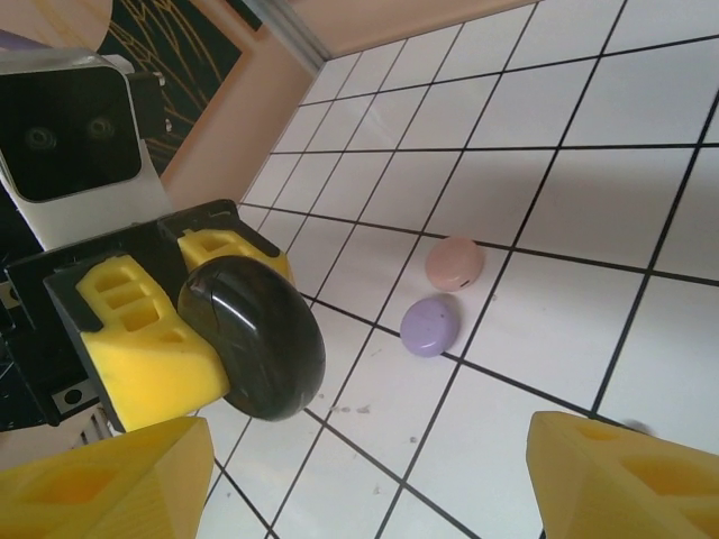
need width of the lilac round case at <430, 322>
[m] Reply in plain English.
About 0.048 meters, judging by the image.
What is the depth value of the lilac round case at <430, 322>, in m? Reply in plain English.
I'd estimate 0.351 meters.
